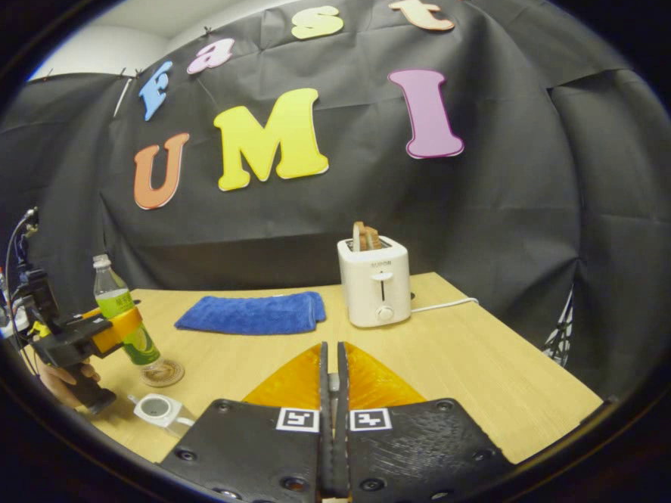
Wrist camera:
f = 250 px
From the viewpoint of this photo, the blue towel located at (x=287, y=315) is 49.8 cm away.
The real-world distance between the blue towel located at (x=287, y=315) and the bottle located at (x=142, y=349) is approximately 30.6 cm.
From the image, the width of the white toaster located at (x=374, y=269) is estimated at 11.3 cm.
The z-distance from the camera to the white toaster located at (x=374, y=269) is 39.8 cm.
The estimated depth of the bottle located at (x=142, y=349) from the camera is 24.3 cm.
